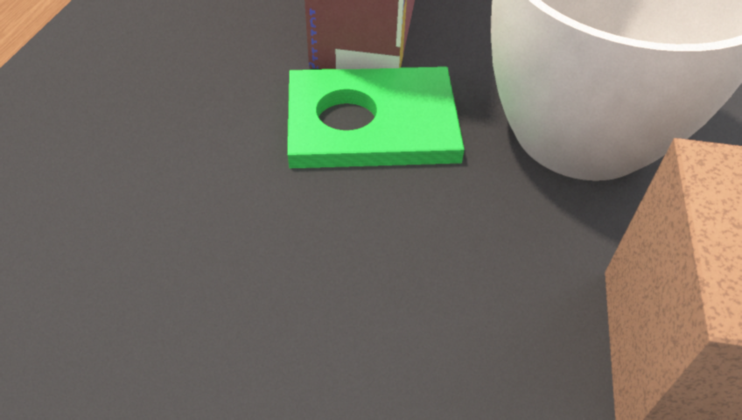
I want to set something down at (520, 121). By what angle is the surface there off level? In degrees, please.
71°

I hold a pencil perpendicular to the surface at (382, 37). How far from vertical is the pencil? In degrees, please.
90°

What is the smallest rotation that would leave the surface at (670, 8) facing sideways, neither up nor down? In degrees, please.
10°

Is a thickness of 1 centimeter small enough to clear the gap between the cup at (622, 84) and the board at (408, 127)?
yep

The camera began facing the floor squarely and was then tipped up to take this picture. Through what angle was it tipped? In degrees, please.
39°

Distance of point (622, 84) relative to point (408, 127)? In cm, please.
9 centimeters

